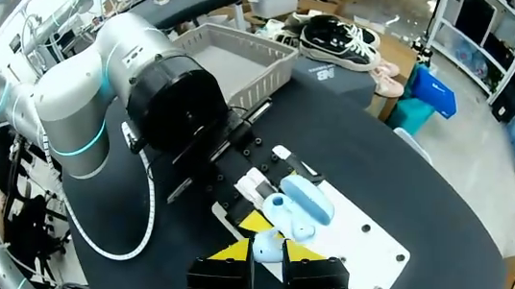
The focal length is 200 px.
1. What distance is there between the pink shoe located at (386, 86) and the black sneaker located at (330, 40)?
0.313 meters
